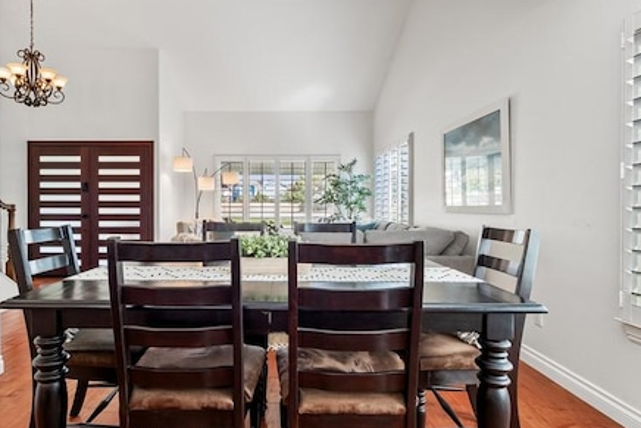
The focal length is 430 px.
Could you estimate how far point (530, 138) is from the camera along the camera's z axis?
123 inches

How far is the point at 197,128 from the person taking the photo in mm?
7518

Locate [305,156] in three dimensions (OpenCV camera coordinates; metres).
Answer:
(-0.31, -1.04, 7.74)

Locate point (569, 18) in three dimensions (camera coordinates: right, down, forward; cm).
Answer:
(147, -117, 270)

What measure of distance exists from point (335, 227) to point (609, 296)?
154 cm

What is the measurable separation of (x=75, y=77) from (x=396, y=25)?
4518mm

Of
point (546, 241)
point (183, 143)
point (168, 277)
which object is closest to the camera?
point (168, 277)

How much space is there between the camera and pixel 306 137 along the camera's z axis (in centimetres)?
774

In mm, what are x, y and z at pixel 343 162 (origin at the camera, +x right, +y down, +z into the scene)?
(373, -931, 7794)

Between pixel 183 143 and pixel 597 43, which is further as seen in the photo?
pixel 183 143

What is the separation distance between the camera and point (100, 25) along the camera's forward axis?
5.37 metres

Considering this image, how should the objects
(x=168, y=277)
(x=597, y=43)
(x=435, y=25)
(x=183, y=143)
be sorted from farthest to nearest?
1. (x=183, y=143)
2. (x=435, y=25)
3. (x=597, y=43)
4. (x=168, y=277)

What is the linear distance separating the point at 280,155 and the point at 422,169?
3.14 metres

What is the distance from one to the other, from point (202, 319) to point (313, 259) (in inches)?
22.6

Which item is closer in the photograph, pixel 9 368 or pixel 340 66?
pixel 9 368

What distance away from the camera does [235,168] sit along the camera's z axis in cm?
763

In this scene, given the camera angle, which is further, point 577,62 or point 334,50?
point 334,50

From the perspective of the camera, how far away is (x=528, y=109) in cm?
314

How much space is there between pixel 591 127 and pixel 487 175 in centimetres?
118

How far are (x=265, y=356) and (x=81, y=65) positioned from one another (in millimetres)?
5666

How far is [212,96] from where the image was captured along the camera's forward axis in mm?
7137

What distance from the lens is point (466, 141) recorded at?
404 cm

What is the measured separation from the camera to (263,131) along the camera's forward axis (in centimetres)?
765
